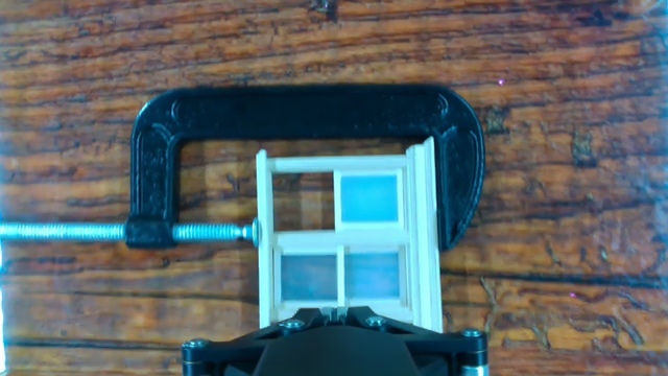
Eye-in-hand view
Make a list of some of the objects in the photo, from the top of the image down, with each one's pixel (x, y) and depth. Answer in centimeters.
1. black metal C-clamp: [173, 118]; 40.4 cm
2. white miniature window frame: [414, 234]; 39.4 cm

